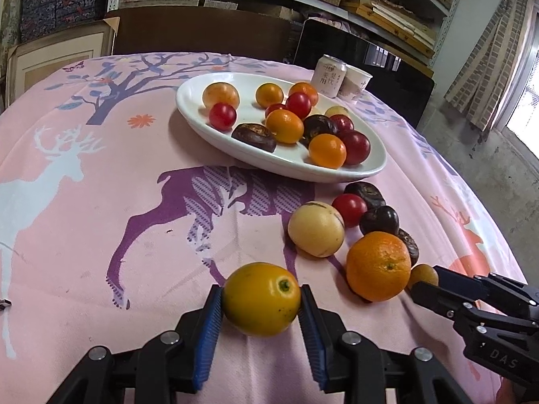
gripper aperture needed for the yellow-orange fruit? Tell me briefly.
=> The real width of the yellow-orange fruit is roughly 35mm.
